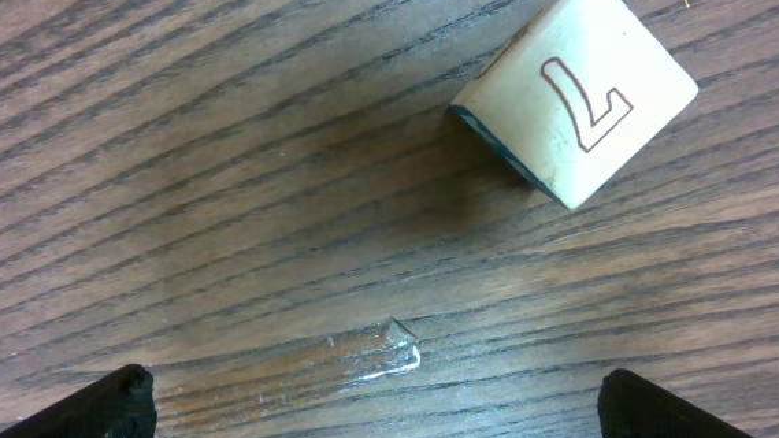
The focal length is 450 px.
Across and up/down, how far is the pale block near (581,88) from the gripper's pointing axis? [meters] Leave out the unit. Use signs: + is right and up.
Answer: [+0.034, +0.061]
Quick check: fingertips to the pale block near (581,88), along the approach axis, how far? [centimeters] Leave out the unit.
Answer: 0.9
